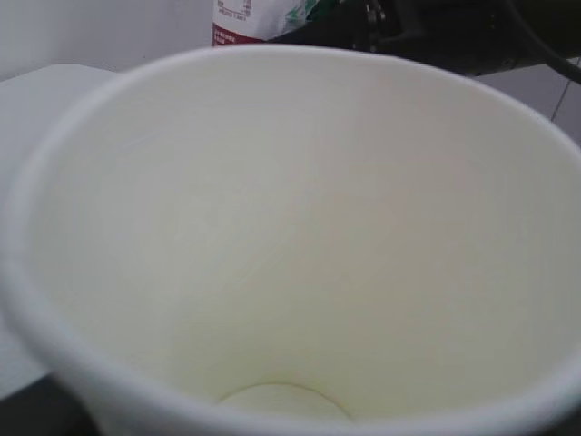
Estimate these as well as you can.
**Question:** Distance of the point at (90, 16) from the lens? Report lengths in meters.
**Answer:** about 0.637 m

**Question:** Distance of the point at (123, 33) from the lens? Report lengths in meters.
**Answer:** about 0.692 m

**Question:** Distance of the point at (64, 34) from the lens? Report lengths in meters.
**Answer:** about 0.613 m

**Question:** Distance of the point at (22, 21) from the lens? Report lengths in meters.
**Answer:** about 0.556 m

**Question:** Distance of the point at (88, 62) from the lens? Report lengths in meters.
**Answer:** about 0.655 m

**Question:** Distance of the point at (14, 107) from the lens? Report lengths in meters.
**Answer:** about 0.449 m

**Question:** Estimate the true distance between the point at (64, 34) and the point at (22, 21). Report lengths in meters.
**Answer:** about 0.063 m

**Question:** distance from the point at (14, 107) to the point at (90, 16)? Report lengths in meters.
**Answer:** about 0.253 m

